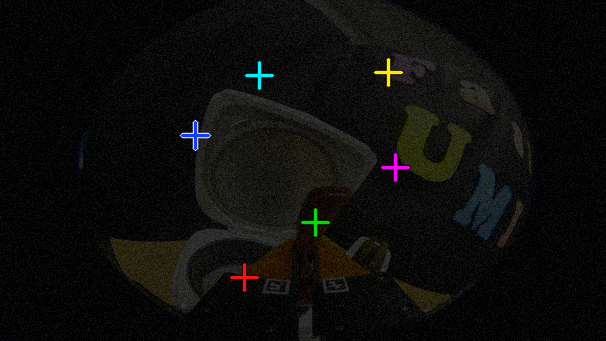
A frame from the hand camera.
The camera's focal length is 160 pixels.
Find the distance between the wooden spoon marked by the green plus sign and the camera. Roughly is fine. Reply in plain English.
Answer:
Looks like 4 in.
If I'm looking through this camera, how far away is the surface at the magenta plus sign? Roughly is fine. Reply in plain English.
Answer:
The depth is 23 in.
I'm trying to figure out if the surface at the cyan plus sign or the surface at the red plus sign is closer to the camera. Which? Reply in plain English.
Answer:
The surface at the red plus sign, by the look of it.
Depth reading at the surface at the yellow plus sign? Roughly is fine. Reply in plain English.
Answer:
Close to 22 in.
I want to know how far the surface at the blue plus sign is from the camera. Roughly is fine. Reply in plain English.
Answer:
That's 26 in.
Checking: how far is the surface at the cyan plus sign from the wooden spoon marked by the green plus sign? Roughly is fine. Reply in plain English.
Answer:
Roughly 35 in in a straight line.
